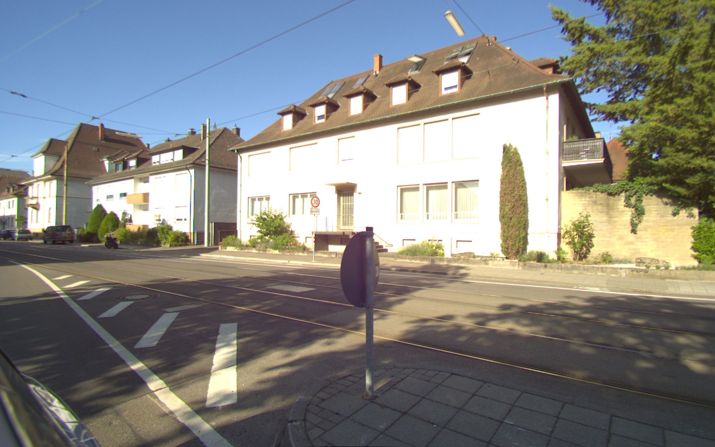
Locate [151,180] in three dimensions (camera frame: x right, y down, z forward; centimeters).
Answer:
(-2026, -412, 3749)

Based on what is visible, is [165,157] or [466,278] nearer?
[466,278]

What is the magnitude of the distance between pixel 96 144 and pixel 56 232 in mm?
23990

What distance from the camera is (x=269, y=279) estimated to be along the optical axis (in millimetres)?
10703

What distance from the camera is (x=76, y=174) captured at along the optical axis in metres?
51.2

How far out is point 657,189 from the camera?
46.9 feet

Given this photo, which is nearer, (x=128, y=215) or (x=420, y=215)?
(x=420, y=215)

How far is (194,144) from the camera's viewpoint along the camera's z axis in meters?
39.6

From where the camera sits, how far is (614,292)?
9.60 metres

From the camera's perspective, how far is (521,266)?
14.5 meters

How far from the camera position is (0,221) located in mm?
68892

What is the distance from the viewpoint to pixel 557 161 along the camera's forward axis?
1555 centimetres

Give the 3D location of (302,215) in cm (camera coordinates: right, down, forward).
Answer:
(-328, -46, 2467)

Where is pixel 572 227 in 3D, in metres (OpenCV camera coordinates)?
(9.24, 0.19, 15.54)

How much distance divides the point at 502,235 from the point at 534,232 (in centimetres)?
139

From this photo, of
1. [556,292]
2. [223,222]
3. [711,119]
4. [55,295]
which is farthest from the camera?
[223,222]

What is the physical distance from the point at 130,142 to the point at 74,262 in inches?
2171

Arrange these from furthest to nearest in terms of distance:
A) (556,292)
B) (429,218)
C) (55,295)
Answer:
(429,218), (556,292), (55,295)

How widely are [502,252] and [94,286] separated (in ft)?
48.1

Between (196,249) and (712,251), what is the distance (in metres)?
28.7

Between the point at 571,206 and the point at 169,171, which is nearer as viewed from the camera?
the point at 571,206

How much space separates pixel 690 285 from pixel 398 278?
8490 mm

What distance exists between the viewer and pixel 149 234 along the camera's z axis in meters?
34.1
